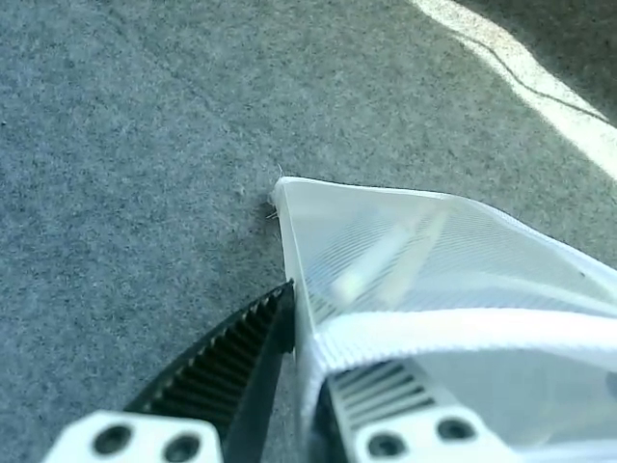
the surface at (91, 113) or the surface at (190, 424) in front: The surface at (190, 424).
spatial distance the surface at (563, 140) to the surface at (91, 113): 33.7 cm.
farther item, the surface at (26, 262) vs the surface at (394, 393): The surface at (26, 262).
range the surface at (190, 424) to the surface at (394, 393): 4.0 cm.
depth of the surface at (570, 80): 33.6 cm.
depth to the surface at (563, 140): 32.3 cm.
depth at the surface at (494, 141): 31.8 cm.
